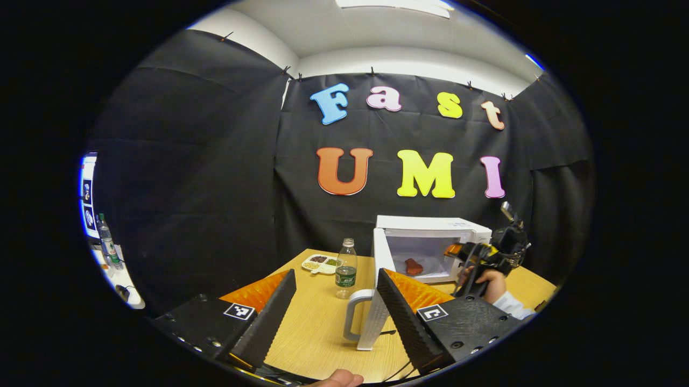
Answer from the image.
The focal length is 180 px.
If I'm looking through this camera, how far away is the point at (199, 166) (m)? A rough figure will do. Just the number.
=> 0.54
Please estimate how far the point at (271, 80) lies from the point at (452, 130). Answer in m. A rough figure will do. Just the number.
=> 1.18
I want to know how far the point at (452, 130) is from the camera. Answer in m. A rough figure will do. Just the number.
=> 0.83
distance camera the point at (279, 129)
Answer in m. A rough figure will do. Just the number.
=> 0.93
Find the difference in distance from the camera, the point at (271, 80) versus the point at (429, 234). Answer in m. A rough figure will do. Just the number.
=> 0.32
